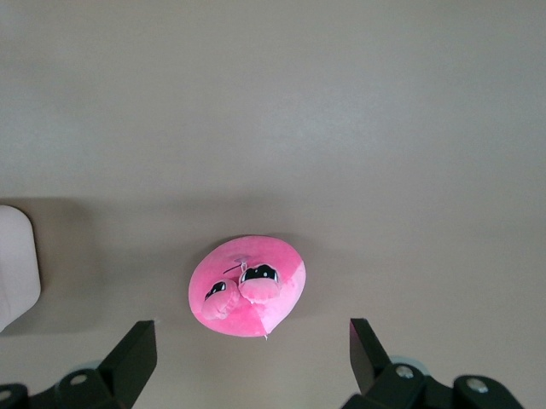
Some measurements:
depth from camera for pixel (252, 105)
About 0.561 m.
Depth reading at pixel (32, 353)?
About 0.626 m.
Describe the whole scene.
A pink plush toy with a cartoon face lies on a plain, light grey surface. Two black gripper fingers reach in from the bottom corners, and part of a white, rounded object is visible at the left edge.
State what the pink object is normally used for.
Playing with or cuddling
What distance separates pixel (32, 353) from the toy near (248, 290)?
About 0.506 m.
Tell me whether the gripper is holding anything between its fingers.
No, it's empty.
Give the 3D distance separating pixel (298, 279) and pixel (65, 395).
About 0.430 m.
